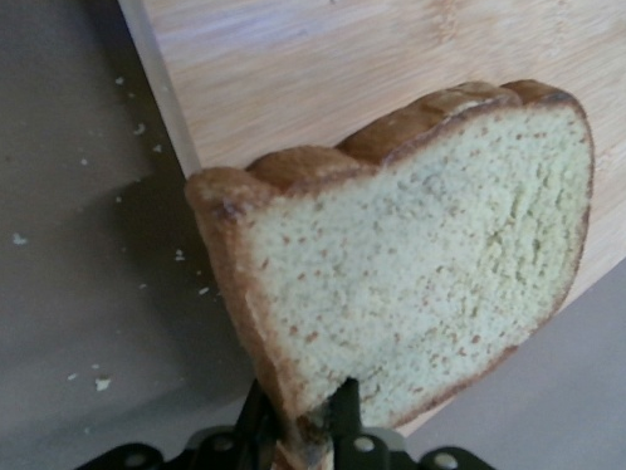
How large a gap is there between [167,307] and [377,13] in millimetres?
99

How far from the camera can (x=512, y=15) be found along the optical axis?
5.91 inches

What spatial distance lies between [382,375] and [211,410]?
60 millimetres

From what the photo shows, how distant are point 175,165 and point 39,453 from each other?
0.089 metres

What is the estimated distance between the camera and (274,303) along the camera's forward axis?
0.117 meters

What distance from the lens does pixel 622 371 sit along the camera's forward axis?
415mm

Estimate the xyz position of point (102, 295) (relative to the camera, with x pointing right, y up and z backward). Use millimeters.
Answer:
(-55, -16, -129)

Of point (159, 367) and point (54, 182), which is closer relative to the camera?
point (54, 182)

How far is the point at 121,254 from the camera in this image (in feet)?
0.418

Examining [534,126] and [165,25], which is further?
[534,126]

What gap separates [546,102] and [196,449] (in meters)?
0.139

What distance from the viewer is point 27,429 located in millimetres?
133

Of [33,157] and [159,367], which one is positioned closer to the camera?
[33,157]

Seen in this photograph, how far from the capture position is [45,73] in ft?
0.338

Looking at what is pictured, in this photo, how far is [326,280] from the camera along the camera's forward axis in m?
0.123

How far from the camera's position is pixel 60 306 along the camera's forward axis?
12.4 cm

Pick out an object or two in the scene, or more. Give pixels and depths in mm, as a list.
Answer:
- bread slice (419, 268): 141 mm

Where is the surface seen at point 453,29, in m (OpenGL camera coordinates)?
(0.041, 0.060, -0.139)
